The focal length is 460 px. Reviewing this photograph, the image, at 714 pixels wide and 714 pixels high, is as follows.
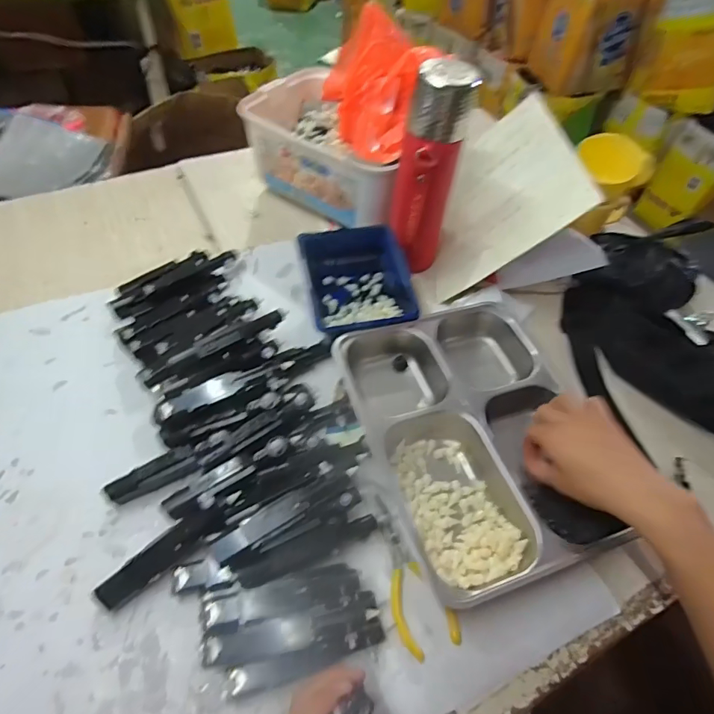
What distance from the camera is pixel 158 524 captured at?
0.418m

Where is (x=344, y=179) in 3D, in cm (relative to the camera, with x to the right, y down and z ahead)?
(-1.5, -22.2, 57.4)

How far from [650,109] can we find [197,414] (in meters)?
1.854

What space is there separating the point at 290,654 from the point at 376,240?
43.8cm

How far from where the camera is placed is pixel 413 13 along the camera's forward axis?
2009mm

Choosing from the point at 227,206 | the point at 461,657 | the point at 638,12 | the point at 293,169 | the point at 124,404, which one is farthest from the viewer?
the point at 638,12

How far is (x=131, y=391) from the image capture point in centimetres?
50.0

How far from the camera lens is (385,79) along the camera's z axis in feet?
1.938

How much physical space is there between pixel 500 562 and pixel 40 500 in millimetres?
413

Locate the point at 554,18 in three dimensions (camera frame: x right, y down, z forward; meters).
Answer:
(0.647, -1.110, 1.503)

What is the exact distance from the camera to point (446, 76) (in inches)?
17.73

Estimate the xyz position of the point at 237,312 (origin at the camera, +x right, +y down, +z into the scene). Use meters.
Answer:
(-0.134, -0.050, 0.512)

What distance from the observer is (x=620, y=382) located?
51.2 cm

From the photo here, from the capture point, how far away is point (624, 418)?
0.495 m

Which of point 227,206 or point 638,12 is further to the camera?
point 638,12

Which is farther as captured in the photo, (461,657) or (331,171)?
(331,171)

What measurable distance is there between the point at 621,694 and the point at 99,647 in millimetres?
1025

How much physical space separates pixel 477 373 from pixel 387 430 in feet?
0.487

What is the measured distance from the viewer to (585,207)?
0.472 meters

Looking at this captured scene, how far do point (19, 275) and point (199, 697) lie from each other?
532 mm

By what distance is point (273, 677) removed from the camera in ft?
1.105

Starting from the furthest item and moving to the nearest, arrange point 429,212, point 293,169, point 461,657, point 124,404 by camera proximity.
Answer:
1. point 293,169
2. point 429,212
3. point 124,404
4. point 461,657

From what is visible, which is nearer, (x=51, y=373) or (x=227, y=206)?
(x=51, y=373)
